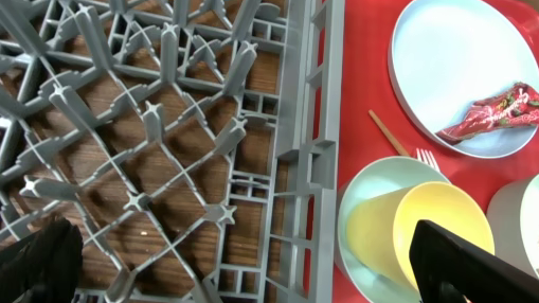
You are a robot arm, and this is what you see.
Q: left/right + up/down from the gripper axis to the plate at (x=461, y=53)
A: 23.8 centimeters right and 3.1 centimeters down
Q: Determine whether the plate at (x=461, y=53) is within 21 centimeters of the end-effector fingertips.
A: No
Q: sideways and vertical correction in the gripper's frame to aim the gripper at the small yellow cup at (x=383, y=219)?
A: 9.4 centimeters right and 9.3 centimeters down
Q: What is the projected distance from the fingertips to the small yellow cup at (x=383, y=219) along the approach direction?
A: 10.7 centimeters
